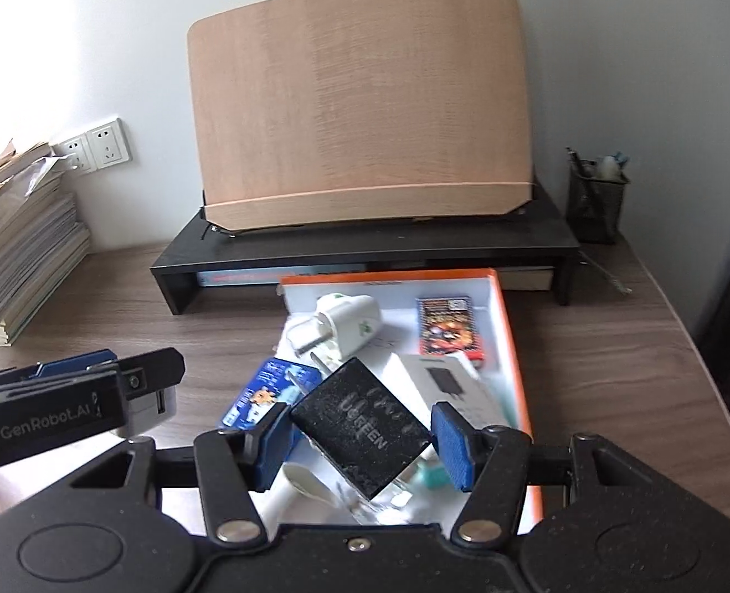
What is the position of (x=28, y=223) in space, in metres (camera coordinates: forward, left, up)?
(0.547, 0.598, 0.137)

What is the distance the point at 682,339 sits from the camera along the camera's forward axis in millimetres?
349

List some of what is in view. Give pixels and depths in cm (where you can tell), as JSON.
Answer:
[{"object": "black monitor riser", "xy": [368, 252], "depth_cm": 41.2}, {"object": "white round plug", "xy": [349, 326], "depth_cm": 37.5}, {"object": "small red card pack", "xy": [448, 326], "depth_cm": 38.8}, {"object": "black UGREEN charger", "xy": [363, 426], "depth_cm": 12.9}, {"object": "mesh pen holder", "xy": [595, 202]}, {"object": "leaning wooden board", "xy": [357, 119], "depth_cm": 42.0}]

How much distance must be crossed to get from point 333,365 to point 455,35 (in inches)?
14.40

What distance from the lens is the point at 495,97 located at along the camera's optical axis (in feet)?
1.272

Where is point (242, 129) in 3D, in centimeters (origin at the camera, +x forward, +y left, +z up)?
(44.1, 14.1, 19.6)

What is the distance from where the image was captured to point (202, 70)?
0.416 m

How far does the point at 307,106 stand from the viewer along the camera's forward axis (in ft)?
1.383

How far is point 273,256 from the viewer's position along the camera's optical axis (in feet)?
1.418

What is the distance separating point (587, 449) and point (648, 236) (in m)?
0.664

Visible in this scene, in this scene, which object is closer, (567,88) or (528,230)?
(528,230)

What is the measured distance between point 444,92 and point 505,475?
0.413 metres

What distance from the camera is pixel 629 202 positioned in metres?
0.544

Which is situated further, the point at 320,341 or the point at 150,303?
the point at 150,303

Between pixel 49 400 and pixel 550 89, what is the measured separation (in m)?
0.600

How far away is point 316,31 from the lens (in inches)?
15.16

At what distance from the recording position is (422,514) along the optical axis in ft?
0.864

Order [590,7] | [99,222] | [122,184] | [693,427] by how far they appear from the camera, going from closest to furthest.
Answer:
1. [693,427]
2. [590,7]
3. [122,184]
4. [99,222]
